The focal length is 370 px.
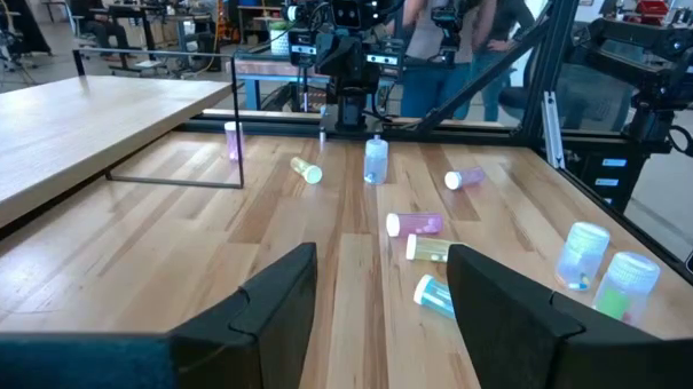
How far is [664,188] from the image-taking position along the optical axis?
2.094 metres

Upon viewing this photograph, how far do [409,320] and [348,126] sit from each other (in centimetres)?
49.0

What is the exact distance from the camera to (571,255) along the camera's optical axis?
0.343m

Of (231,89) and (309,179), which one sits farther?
(309,179)

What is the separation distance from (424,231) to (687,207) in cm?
252.1

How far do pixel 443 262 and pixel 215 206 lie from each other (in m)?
0.289

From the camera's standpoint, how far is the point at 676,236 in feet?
6.957

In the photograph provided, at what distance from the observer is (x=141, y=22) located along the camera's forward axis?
4.628m

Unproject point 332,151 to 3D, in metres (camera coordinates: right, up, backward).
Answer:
(-0.024, 0.077, -0.670)

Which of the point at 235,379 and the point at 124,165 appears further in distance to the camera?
the point at 124,165

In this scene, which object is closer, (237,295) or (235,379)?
(235,379)

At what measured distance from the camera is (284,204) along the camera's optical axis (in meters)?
0.487

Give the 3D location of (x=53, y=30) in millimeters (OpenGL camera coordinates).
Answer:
(-3457, 1939, -4431)

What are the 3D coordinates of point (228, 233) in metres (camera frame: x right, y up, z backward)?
(-0.132, -0.044, -0.419)

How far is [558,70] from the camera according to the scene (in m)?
0.655

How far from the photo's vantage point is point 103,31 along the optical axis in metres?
4.570

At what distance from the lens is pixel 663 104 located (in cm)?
67.9

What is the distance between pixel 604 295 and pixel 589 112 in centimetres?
237.6

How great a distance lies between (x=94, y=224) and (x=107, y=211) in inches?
1.26

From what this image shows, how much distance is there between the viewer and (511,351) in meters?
0.072

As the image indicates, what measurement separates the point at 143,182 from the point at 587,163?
0.790 m

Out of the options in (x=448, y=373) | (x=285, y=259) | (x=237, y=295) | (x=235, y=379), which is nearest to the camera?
(x=235, y=379)

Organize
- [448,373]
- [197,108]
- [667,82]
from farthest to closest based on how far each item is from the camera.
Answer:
[667,82], [197,108], [448,373]
